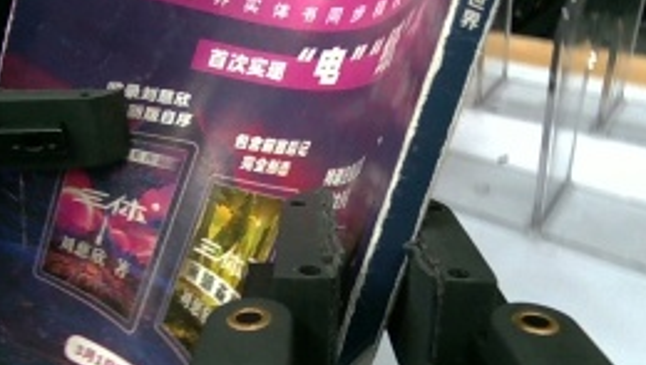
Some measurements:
| farther from camera (the surface at [520, 95] vs the surface at [560, 234]) | the surface at [520, 95] |
| greater camera distance (the surface at [388, 289], the surface at [105, 1]) | the surface at [105, 1] |
| the surface at [582, 26] depth | 0.232 m |
| line length the surface at [388, 289] to the surface at [520, 95] | 0.329 m |
| depth at the surface at [431, 140] | 0.087 m |
| the surface at [443, 227] distance to camera | 0.094 m |
| Euclidean distance the surface at [560, 234] to the surface at [431, 140] | 0.222 m |
